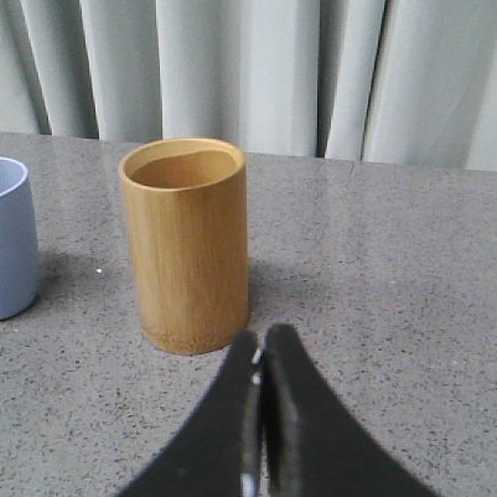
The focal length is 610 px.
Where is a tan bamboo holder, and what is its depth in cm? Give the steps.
Pixel: (202, 268)
Edge pixels: (182, 139), (185, 352)
Apparent size = sqrt((185 - 182)^2 + (352 - 139)^2) = 213 px
Actual size: about 14.6 cm
Distance from the camera = focal length * actual size / apparent size = 610 * 14.6 / 213 = 41.8 cm
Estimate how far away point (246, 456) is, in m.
0.073
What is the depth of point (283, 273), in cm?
50.5
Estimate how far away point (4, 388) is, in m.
0.395
